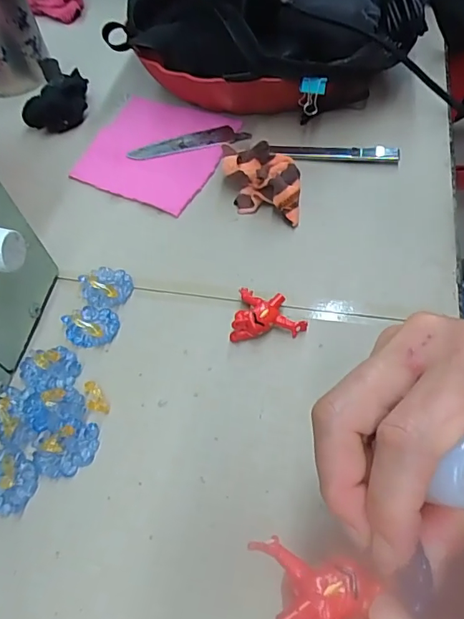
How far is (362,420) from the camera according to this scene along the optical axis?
16.6cm

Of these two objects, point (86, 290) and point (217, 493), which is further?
point (86, 290)

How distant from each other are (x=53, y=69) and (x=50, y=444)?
36.4 centimetres

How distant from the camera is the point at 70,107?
43.8 cm

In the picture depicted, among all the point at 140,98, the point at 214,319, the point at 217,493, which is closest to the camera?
the point at 217,493

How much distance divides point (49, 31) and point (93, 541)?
55.2 cm

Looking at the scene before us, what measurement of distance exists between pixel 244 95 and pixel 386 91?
13.7cm

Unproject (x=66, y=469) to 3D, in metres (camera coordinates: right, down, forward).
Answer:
(-0.095, 0.092, 0.275)

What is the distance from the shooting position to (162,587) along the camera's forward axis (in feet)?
0.788

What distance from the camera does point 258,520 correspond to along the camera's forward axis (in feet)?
0.832

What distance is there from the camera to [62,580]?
245 millimetres

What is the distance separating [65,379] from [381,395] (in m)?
0.211

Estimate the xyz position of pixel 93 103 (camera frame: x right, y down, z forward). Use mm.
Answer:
(-134, -199, 464)

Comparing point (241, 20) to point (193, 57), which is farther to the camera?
point (193, 57)

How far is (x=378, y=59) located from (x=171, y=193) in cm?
19.8

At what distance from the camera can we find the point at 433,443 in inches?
5.72

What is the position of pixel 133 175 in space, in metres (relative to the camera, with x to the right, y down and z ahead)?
(-0.083, -0.113, 0.405)

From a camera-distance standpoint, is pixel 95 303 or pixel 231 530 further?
pixel 95 303

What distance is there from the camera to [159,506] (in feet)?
0.858

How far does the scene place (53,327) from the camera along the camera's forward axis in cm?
32.8

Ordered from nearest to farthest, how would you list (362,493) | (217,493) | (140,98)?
(362,493) → (217,493) → (140,98)

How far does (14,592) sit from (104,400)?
4.20 inches

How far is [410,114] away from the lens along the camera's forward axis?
0.421 meters
